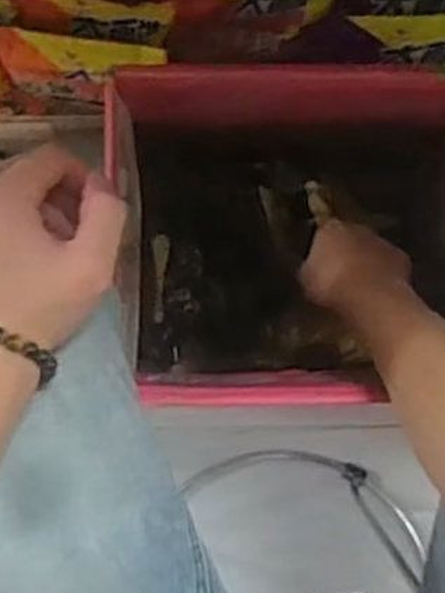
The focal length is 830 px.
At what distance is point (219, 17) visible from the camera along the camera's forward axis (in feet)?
2.488

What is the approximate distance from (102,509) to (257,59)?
1.617 ft

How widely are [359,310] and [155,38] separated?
0.323 metres

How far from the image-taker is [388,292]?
1.926 feet

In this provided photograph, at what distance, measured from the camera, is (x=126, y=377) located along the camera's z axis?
48.3 cm

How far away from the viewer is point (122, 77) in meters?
0.650

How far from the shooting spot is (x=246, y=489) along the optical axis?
969 millimetres

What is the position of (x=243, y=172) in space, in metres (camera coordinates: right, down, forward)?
(0.020, -0.121, 0.798)

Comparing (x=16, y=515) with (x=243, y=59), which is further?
(x=243, y=59)

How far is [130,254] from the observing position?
655mm

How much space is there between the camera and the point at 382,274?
24.21 inches

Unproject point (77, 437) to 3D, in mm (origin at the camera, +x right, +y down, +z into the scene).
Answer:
(-76, 73, 447)

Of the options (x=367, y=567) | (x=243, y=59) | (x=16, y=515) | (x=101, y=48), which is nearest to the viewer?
(x=16, y=515)

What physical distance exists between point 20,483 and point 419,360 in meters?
0.231

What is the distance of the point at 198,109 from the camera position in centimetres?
66.7

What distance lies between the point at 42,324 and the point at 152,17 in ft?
1.329

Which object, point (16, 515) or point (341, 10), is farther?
point (341, 10)

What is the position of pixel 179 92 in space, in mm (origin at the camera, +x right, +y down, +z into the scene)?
(-35, -166, 661)

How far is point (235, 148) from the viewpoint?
31.12 inches

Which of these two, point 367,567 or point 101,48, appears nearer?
point 101,48

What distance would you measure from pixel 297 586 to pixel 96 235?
2.200 feet

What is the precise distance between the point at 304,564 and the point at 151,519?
52.9 centimetres

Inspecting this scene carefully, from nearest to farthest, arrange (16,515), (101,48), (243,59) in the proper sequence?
1. (16,515)
2. (101,48)
3. (243,59)
